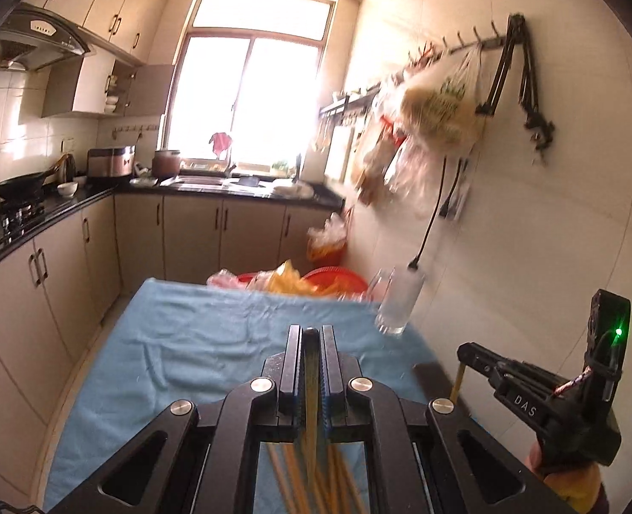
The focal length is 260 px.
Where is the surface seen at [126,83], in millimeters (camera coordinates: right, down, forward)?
(-1473, -1386, 1304)

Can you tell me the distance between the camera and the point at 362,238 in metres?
1.29

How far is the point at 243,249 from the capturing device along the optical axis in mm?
1571

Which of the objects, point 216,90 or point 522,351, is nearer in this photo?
point 522,351

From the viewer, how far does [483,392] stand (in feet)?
1.62

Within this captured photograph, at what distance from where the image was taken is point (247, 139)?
190.4 cm

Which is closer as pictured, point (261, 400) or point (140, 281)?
point (261, 400)

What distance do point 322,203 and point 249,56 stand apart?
1.40 metres

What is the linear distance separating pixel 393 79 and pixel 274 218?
101.9 cm

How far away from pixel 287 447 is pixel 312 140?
191.7cm

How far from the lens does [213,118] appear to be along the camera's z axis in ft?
5.82

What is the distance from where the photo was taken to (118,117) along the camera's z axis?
1.42 m

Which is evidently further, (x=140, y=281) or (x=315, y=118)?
(x=315, y=118)

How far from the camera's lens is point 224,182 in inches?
63.98

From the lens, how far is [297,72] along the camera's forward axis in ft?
5.73

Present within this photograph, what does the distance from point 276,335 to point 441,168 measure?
0.67 metres

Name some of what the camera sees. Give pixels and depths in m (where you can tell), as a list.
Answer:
- yellow chopstick (311,407)
- tiled wall (547,236)
- blue cloth (185,344): 0.436 m

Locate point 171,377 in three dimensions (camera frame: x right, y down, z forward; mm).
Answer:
(-241, 199, 356)
